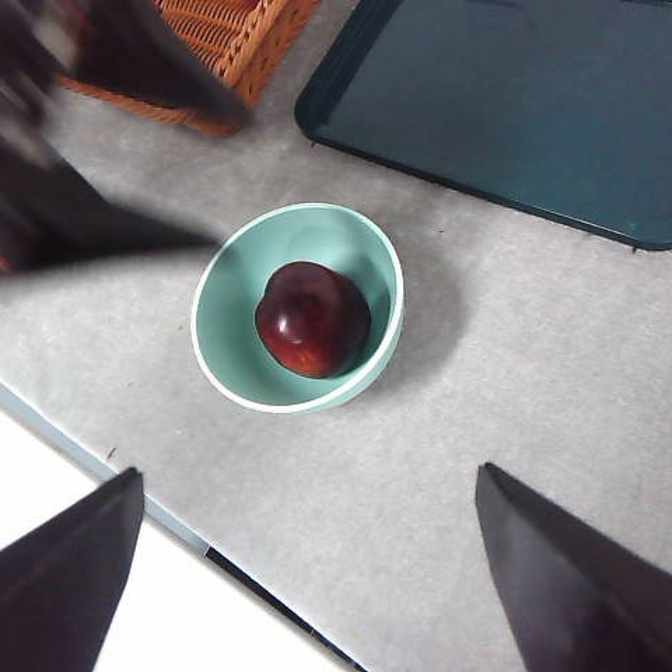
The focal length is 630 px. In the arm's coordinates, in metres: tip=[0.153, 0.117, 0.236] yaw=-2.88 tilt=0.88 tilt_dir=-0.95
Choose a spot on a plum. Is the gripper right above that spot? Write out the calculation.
Plum: pixel (314, 318)
Where the gripper would land: (482, 574)
Error right in the picture: about -0.062 m
Error up in the picture: about 0.117 m
Picture right, in the arm's axes = (cos(yaw), sin(yaw)) = (cos(-2.88), sin(-2.88)) = (-0.966, -0.259)
Picture up, in the arm's axes = (-sin(yaw), cos(yaw)) = (0.259, -0.966)
Move = error right * picture right + error up * picture up = -0.062 * (-0.966, -0.259) + 0.117 * (0.259, -0.966) = (0.090, -0.097) m
Goal = tip + move = (0.153, 0.117) + (0.090, -0.097) = (0.243, 0.020) m
Distance to move = sqrt(0.090^2 + (-0.097)^2) = 0.132 m
Lined up (within 0.02 m)? 0.132 >= 0.02, so no
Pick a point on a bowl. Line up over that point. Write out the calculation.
Bowl: pixel (227, 301)
Where the gripper would land: (482, 574)
Error right in the picture: about -0.128 m
Error up in the picture: about 0.152 m
Picture right, in the arm's axes = (cos(yaw), sin(yaw)) = (cos(-2.88), sin(-2.88)) = (-0.966, -0.259)
Picture up, in the arm's axes = (-sin(yaw), cos(yaw)) = (0.259, -0.966)
Move = error right * picture right + error up * picture up = -0.128 * (-0.966, -0.259) + 0.152 * (0.259, -0.966) = (0.163, -0.114) m
Goal = tip + move = (0.153, 0.117) + (0.163, -0.114) = (0.316, 0.003) m
Distance to move = sqrt(0.163^2 + (-0.114)^2) = 0.199 m
Already lined up (within 0.02 m)? 0.199 >= 0.02, so no
